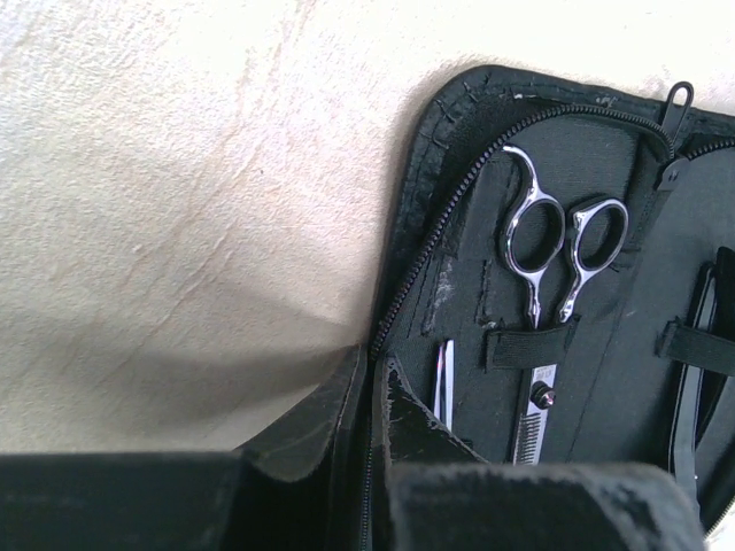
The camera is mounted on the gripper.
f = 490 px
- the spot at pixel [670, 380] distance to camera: 22.0 cm
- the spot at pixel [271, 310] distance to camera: 13.2 cm
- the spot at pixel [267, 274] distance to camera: 12.7 cm
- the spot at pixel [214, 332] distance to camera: 12.7 cm
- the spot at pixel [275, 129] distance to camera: 11.4 cm
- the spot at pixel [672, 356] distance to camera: 21.2 cm
